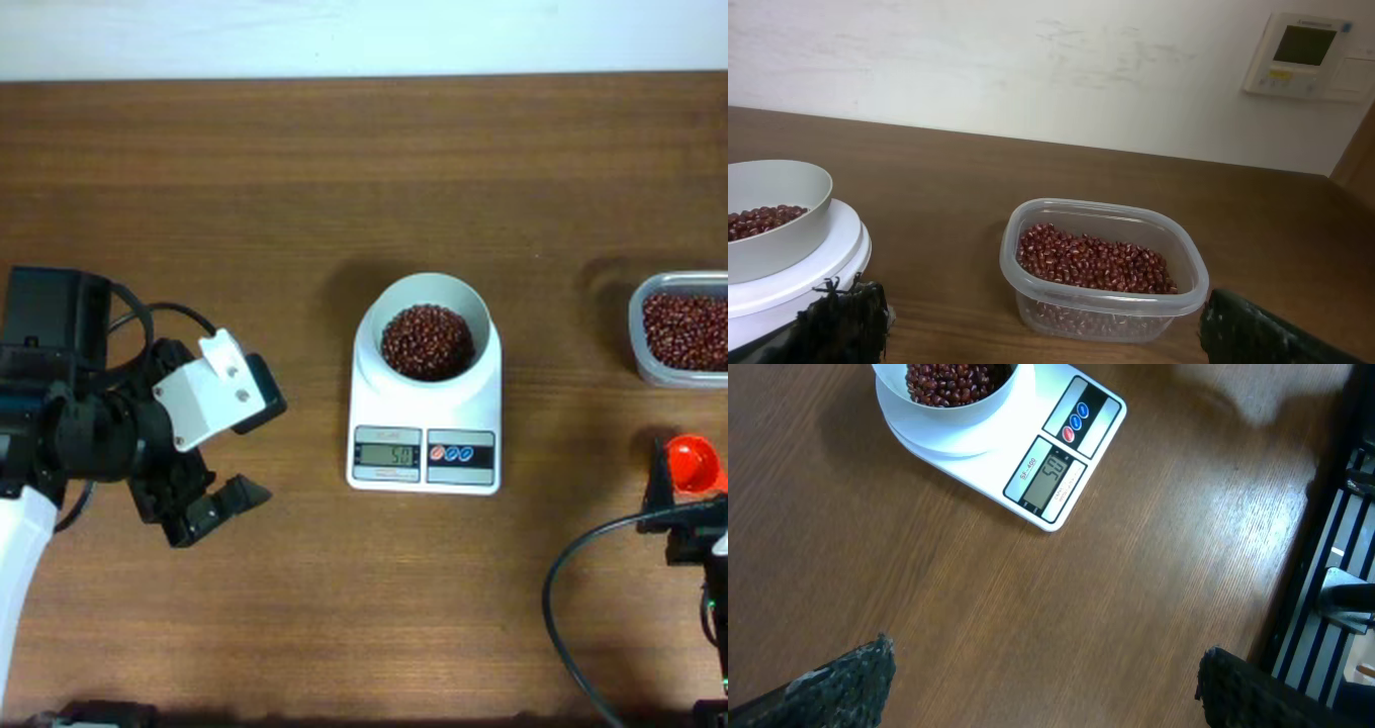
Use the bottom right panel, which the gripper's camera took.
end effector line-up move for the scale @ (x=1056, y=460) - 0.2 in to the right; 0.3 in up.
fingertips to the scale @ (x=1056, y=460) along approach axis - 9.6 in.
